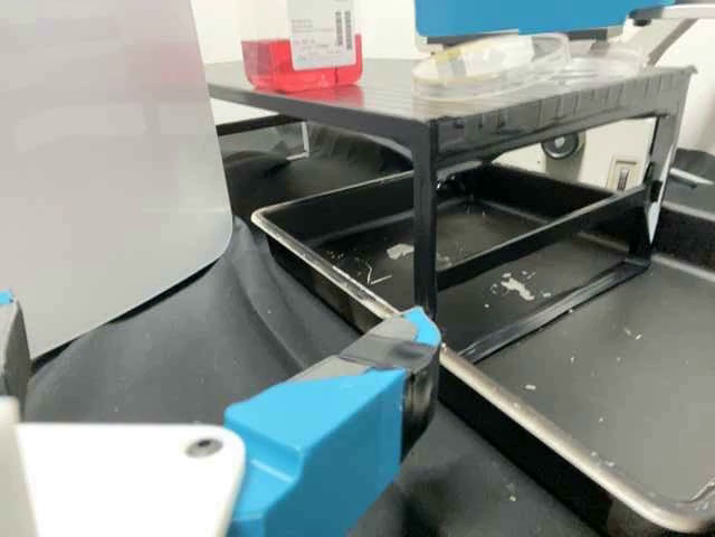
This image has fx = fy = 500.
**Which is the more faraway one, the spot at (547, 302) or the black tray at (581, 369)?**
The spot at (547, 302).

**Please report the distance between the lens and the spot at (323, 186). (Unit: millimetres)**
Roughly 660 millimeters.

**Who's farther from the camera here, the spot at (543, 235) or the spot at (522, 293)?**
The spot at (522, 293).

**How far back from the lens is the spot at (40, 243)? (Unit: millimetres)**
Roughly 330 millimeters.

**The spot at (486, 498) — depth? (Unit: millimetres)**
Roughly 224 millimeters.

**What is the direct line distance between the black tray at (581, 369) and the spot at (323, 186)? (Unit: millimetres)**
Roughly 437 millimeters.

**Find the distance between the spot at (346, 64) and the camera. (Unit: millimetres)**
Roughly 372 millimeters.

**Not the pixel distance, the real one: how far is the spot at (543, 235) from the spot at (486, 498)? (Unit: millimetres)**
Roughly 164 millimeters.

